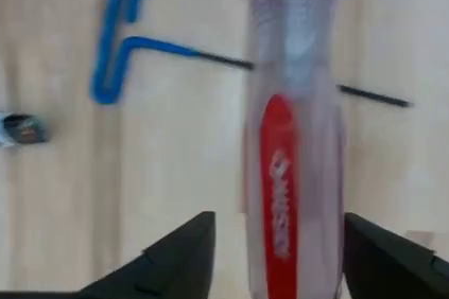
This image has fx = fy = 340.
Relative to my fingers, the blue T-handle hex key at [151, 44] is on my left.
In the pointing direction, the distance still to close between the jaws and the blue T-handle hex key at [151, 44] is 10.7 centimetres.
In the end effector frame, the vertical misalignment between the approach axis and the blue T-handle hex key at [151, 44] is 5.6 centimetres up.
